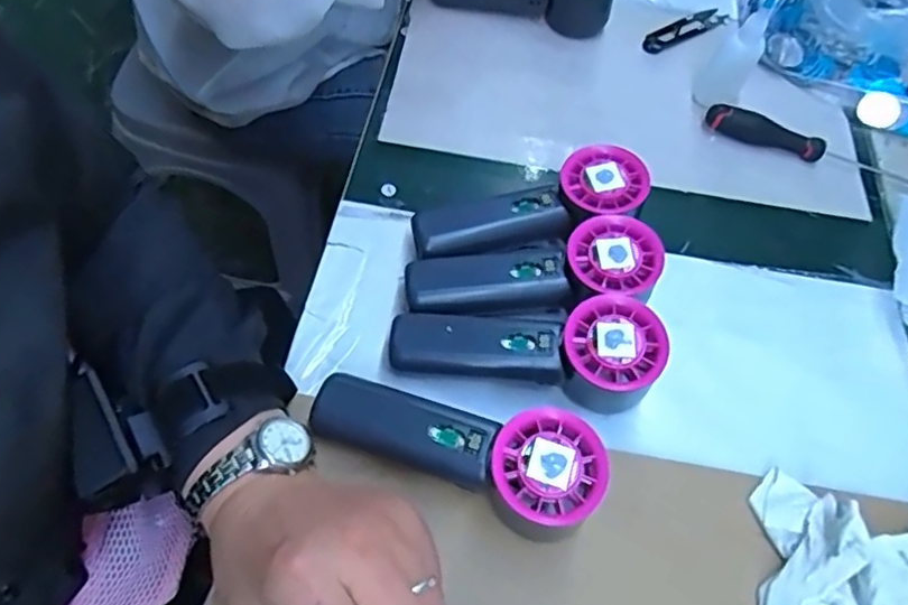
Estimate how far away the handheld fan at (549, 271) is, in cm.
41.2
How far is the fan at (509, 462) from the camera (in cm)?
35.5
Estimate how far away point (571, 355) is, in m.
0.365
